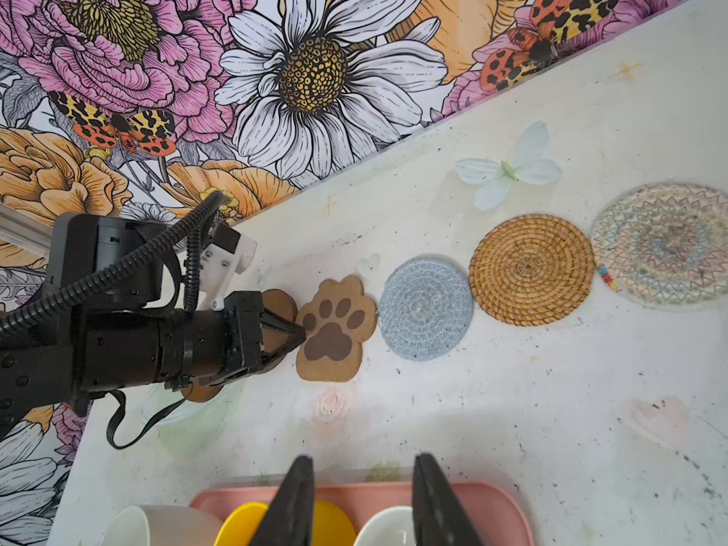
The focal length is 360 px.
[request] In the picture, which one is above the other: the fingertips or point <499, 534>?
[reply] the fingertips
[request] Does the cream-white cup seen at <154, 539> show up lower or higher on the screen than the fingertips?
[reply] lower
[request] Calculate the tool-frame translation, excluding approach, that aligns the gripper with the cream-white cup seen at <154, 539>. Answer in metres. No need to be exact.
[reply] left: 0.17 m; down: 0.24 m
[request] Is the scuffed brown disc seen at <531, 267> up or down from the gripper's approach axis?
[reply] down
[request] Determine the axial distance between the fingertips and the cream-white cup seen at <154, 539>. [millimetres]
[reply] 118 mm
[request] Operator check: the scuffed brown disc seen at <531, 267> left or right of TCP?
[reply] right
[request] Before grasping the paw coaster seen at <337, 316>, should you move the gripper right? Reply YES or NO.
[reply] NO
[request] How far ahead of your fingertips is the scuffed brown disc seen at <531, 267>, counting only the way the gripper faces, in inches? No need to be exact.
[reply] 9 in
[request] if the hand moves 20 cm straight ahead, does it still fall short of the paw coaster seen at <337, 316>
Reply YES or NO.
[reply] YES
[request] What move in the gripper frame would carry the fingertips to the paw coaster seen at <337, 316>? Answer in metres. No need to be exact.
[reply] left: 0.02 m; down: 0.16 m; forward: 0.30 m
